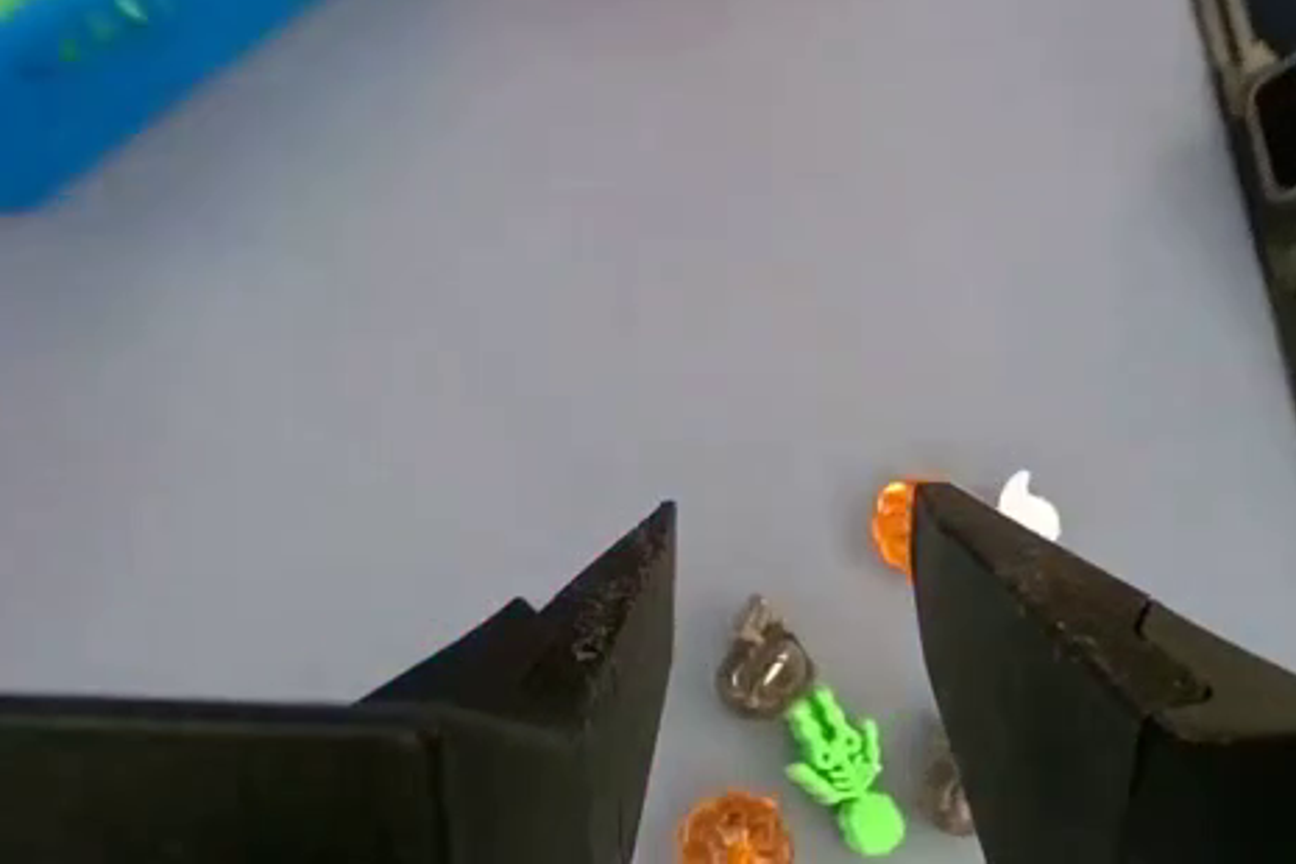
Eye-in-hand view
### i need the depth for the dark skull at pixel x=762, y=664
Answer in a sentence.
Along the camera's viewing axis, the dark skull at pixel x=762, y=664 is 18.6 centimeters out.

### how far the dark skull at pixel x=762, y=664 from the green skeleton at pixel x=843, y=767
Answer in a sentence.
The 3D distance between the dark skull at pixel x=762, y=664 and the green skeleton at pixel x=843, y=767 comes to 2.9 centimeters.

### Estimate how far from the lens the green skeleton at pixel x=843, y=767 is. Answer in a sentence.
The green skeleton at pixel x=843, y=767 lies at roughly 18.9 centimeters from the camera.

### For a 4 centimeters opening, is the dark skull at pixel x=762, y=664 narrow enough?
yes

